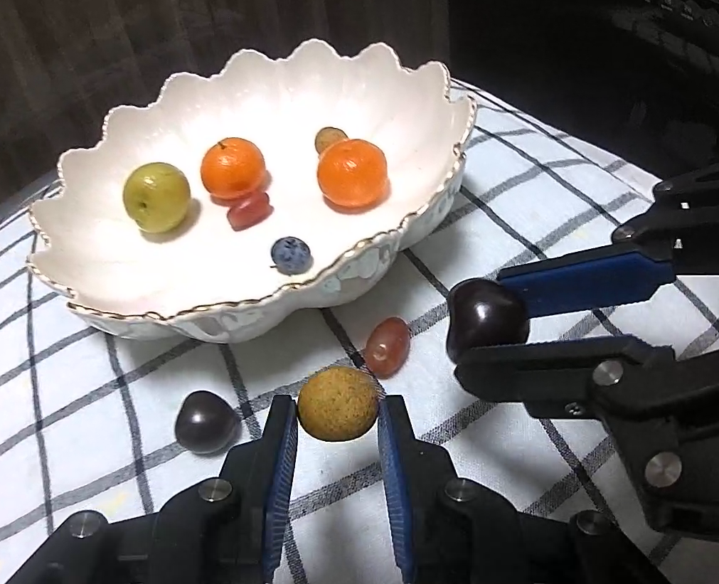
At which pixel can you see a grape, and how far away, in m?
[386, 346], 0.198 m

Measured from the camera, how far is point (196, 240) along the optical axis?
0.27 m

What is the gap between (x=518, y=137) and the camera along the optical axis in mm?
313

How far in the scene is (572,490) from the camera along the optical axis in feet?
0.50

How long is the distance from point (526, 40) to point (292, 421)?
67.9cm

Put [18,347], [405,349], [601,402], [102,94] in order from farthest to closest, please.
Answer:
[102,94], [18,347], [405,349], [601,402]

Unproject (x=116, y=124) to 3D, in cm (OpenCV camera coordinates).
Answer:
(-19.6, -13.8, 29.9)

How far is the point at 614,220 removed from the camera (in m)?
0.24

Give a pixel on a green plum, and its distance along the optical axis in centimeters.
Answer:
(155,195), 25.4 centimeters

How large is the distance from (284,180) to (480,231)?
0.14m

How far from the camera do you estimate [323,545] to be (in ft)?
0.50

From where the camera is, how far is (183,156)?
328mm

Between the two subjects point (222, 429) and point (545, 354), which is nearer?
point (545, 354)

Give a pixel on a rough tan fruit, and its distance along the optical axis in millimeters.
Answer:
[338,402], 114 millimeters

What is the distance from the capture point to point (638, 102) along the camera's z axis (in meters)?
0.46

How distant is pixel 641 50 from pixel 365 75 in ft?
1.29

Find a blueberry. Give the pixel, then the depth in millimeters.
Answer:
(291, 253), 235 millimeters

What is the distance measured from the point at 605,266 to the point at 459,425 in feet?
0.33

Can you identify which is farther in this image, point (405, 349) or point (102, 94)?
point (102, 94)

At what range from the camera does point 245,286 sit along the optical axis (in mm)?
242

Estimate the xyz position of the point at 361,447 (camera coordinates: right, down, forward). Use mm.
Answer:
(1, 67, 181)

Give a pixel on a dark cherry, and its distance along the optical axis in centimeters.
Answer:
[201, 423], 17.5 centimeters

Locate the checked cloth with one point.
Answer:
[8,383]
